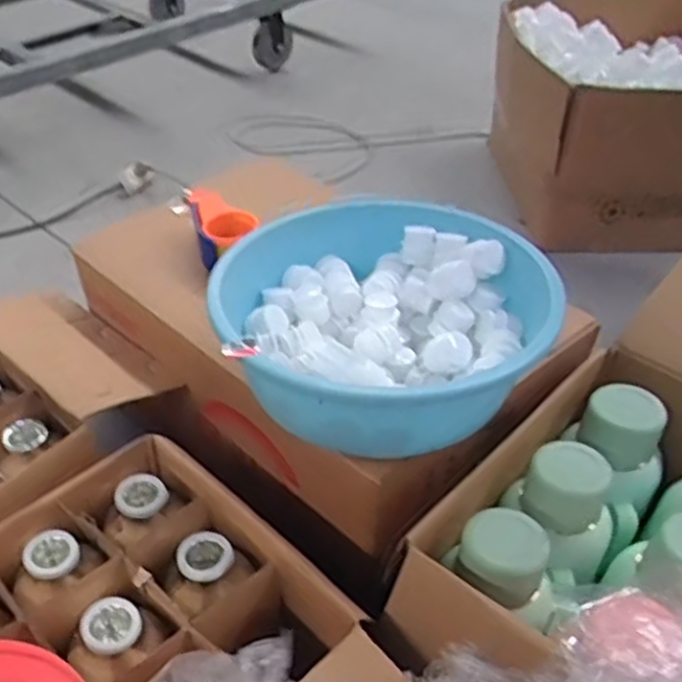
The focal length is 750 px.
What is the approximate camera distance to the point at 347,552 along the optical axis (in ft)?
3.037

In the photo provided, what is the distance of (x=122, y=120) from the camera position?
80.93 inches

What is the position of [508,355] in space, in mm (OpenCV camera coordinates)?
(171, 18, 800)

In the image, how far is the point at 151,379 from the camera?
3.364ft

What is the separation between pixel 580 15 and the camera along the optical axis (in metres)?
1.793

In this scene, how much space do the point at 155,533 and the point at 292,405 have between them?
0.222 metres

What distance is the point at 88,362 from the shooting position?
3.314 feet

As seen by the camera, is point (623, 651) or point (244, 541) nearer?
point (623, 651)

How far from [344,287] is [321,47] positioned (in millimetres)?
1722

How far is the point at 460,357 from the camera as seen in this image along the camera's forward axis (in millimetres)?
836

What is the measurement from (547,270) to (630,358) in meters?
0.167

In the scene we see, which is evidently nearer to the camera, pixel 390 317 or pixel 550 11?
pixel 390 317

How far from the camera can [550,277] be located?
829 millimetres

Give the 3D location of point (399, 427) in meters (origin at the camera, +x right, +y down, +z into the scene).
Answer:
(0.056, 0.087, 0.740)

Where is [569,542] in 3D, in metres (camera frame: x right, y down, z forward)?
(0.245, 0.220, 0.815)

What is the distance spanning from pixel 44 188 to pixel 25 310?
44.04 inches

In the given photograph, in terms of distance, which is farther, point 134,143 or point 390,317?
point 134,143

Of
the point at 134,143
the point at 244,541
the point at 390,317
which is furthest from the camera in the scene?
the point at 134,143

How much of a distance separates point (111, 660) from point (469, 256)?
570 millimetres

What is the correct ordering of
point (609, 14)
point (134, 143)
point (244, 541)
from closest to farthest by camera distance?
point (244, 541), point (609, 14), point (134, 143)

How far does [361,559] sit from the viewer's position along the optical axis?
0.883 m

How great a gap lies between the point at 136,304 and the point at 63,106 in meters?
1.207

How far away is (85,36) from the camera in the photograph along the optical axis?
93.11 inches
